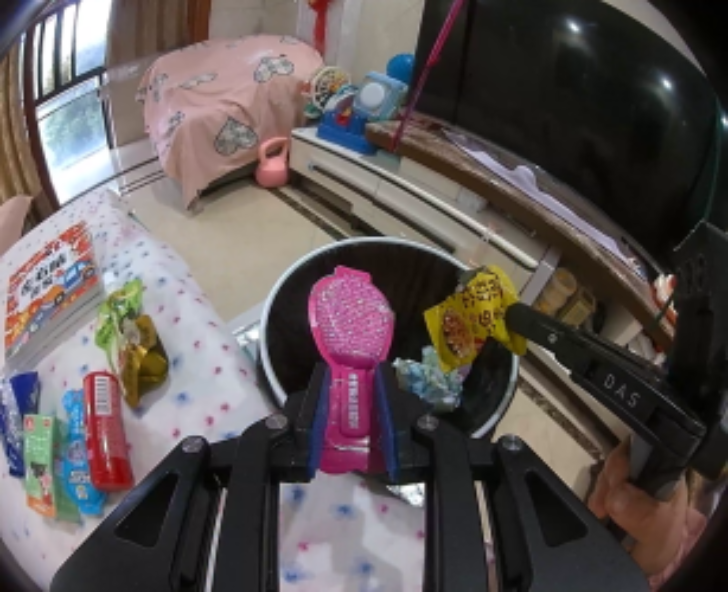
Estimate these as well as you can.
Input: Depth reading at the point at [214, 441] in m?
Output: Roughly 0.156m.
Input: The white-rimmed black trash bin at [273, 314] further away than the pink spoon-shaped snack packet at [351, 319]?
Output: Yes
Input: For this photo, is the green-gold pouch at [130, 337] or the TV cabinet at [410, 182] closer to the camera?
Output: I'd say the green-gold pouch.
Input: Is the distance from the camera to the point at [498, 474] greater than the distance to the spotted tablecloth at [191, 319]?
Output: No
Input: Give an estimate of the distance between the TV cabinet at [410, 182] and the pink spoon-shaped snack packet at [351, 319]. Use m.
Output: I get 0.842m.
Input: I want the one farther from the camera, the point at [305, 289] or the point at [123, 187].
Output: The point at [123, 187] is more distant.
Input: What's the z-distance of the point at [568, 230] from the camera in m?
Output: It's 0.556m away.
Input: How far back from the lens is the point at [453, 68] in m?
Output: Roughly 0.677m from the viewpoint.
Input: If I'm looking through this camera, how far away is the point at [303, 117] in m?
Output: I'd say 1.166m.
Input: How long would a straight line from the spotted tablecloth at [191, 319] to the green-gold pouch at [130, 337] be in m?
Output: About 0.065m.
